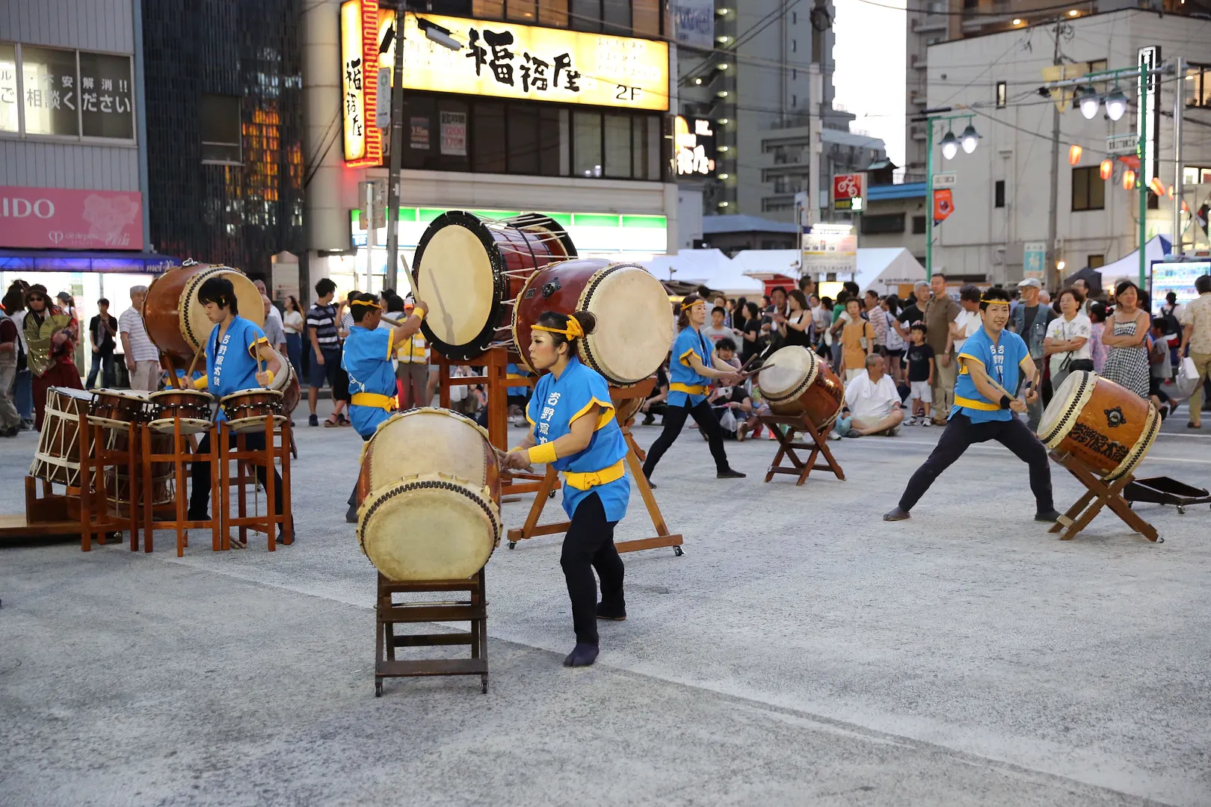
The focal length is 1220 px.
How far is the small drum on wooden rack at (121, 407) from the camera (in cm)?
760.9
